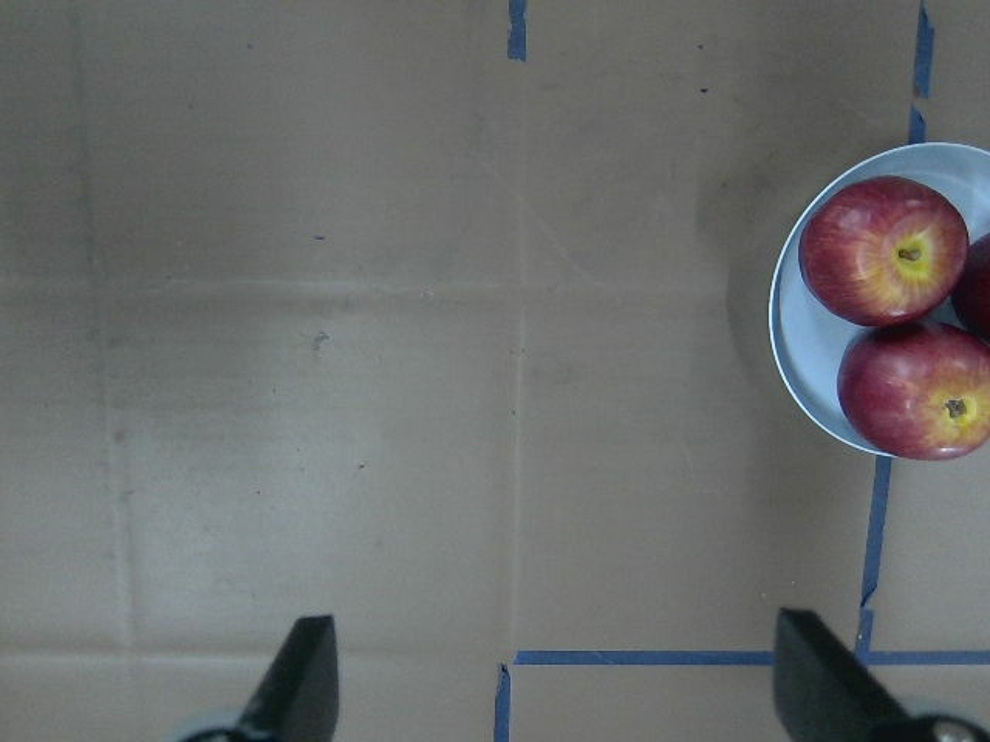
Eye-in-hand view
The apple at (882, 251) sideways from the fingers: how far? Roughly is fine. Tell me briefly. That's 18 centimetres right.
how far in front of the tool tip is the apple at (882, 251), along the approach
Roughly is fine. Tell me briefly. Close to 21 centimetres.
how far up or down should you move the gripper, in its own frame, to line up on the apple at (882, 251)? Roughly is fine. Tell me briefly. Shift 10 centimetres up to line up.
